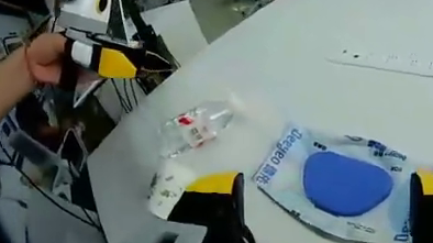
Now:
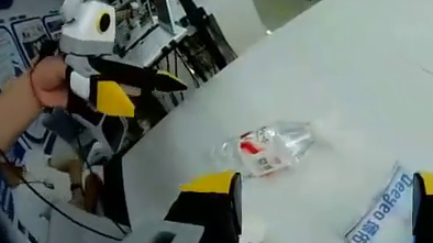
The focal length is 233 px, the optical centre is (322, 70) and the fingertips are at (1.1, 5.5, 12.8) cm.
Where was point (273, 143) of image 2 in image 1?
[201, 117]
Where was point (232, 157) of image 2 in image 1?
[173, 132]
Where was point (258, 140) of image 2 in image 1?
[191, 115]
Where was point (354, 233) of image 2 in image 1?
[257, 175]
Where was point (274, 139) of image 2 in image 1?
[202, 114]
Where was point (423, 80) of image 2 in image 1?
[324, 66]
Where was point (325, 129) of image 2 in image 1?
[244, 108]
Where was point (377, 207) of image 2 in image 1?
[273, 153]
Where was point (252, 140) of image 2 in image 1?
[186, 116]
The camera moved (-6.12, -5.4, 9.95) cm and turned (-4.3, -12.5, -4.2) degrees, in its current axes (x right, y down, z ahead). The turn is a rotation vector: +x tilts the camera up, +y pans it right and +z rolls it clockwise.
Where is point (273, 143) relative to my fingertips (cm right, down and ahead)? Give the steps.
In image 1: (201, 117)
Lens distortion: large, but it has little effect on this depth
With the camera's turn undone = (201, 117) rotated by (4.3, 12.5, 4.2) degrees = (259, 90)
Disparity in y = 90 − 143 = -53 px
Pixels from centre = 90 − 70 = 20 px
Depth = (focal length × move down − pixels from centre × move ahead) / disparity = (233 × (-5.4) − 20 × 9.95) / (-53) = (-1258.2 − 199) / (-53) = -1457.2 / (-53) = 27.5 cm
Right of the camera ≈ -6.1 cm
Down from the camera ≈ 9.1 cm
Offset = (right, down, depth) − fingertips = (-6.1, 9.1, 27.5) − (1.1, 5.5, 12.8) = (-7.2, 3.6, 14.7) cm
Between the fingers? no
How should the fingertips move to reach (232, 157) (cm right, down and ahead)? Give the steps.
In image 1: (173, 132)
Lens distortion: large, but it has little effect on this depth
With the camera's turn undone = (173, 132) rotated by (4.3, 12.5, 4.2) degrees = (235, 100)
Disparity in y = 100 − 157 = -57 px
Pixels from centre = 100 − 70 = 30 px
Depth = (focal length × move down − pixels from centre × move ahead) / disparity = (233 × (-5.4) − 30 × 9.95) / (-57) = (-1258.2 − 298.5) / (-57) = -1556.7 / (-57) = 27.3 cm
Right of the camera ≈ -11.8 cm
Down from the camera ≈ 11.5 cm
Offset = (right, down, depth) − fingertips = (-11.8, 11.5, 27.3) − (1.1, 5.5, 12.8) = (-12.9, 6.0, 14.5) cm
Between the fingers? no
